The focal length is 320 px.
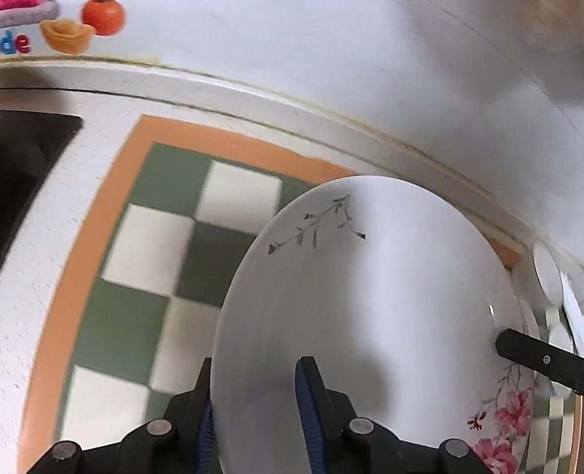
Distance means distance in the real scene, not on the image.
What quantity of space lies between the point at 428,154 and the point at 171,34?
0.37 metres

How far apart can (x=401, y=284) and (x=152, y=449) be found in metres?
0.14

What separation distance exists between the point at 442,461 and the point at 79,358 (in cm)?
25.6

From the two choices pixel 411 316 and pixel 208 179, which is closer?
pixel 411 316

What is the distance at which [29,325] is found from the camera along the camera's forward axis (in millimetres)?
195

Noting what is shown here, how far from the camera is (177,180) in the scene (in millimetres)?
306

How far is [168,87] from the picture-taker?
0.36 meters

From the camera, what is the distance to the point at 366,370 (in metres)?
0.14

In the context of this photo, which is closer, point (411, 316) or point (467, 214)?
point (411, 316)

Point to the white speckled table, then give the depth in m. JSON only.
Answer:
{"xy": [8, 292], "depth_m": 0.198}

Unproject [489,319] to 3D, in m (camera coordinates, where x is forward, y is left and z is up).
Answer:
(0.164, -0.122, -0.045)

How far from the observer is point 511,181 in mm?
429

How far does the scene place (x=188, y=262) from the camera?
271 mm

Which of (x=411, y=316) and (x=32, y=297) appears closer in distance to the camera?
(x=411, y=316)

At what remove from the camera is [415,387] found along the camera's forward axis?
0.497ft

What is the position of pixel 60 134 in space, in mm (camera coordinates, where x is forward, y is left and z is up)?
(283, 256, 129)

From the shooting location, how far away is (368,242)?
5.85 inches

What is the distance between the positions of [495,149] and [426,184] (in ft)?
0.41
